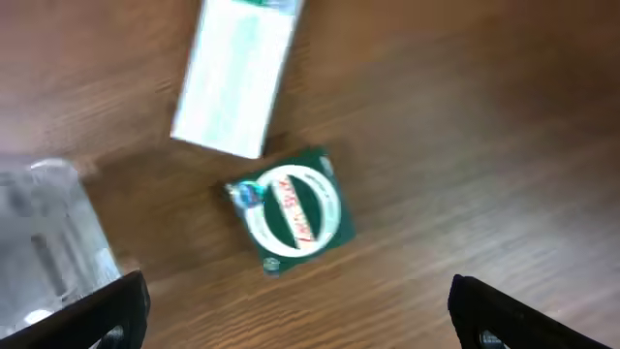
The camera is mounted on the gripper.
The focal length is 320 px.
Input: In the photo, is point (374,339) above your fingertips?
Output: no
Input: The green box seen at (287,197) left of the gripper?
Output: yes
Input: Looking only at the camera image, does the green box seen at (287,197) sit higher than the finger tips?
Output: yes
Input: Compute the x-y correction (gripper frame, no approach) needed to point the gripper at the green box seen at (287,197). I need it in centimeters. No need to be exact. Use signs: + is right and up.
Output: (-1, -2)
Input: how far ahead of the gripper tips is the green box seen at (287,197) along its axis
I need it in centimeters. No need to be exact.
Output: 10
